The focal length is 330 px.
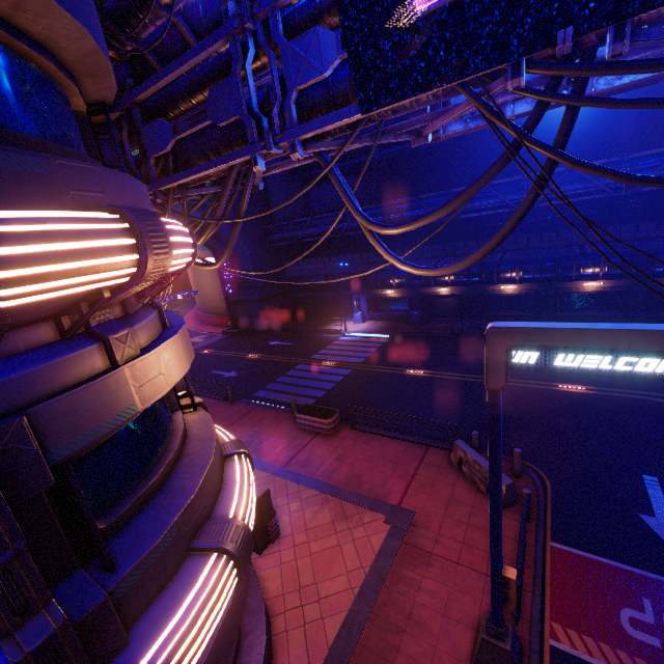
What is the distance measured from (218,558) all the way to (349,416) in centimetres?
1259

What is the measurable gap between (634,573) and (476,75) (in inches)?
456

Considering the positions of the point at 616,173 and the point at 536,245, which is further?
the point at 536,245

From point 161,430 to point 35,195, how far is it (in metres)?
3.96

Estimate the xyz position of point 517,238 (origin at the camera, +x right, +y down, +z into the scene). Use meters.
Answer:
(13.67, -6.93, 24.50)

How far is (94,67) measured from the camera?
16.0ft

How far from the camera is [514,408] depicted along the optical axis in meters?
15.6

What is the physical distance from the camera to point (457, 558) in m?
9.00

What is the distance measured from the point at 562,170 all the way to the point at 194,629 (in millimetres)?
27045

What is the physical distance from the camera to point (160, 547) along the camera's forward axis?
4.39 metres

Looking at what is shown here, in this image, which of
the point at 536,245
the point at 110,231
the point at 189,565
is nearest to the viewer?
the point at 110,231

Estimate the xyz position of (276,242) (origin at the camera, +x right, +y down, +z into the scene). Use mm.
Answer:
(-6097, -9858, 36469)

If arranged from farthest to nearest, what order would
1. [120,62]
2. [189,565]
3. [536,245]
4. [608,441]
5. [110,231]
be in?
[536,245]
[608,441]
[120,62]
[189,565]
[110,231]

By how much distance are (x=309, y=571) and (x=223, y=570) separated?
5765mm

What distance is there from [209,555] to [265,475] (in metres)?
8.98

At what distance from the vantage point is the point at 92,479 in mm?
4406

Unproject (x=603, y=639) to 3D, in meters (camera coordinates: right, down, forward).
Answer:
(5.78, 6.55, 7.07)

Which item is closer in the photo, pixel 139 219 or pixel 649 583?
pixel 139 219

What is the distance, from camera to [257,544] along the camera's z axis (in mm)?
9867

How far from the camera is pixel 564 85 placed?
5.65 metres

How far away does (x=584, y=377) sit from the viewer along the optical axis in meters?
17.3

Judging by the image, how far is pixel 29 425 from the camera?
3162 mm

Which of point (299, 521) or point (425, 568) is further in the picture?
point (299, 521)
